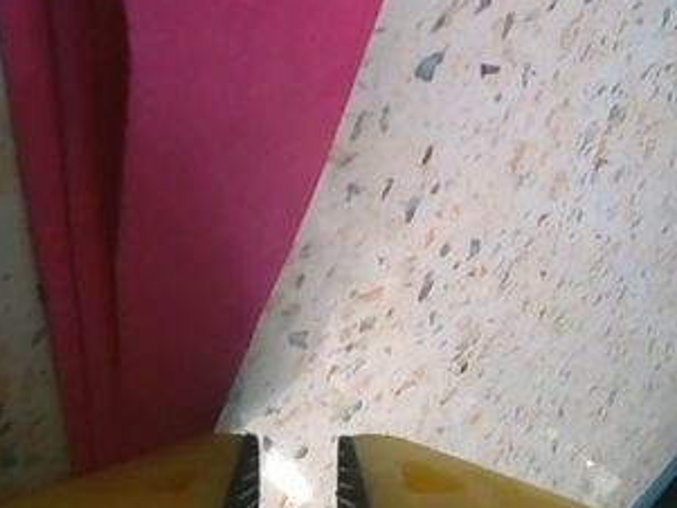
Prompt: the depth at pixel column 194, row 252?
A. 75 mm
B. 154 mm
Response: A. 75 mm

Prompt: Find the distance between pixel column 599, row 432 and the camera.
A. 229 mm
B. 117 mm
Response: A. 229 mm

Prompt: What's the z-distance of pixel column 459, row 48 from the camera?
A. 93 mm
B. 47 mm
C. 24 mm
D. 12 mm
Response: A. 93 mm

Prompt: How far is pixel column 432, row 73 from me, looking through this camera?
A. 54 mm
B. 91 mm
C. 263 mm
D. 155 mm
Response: B. 91 mm

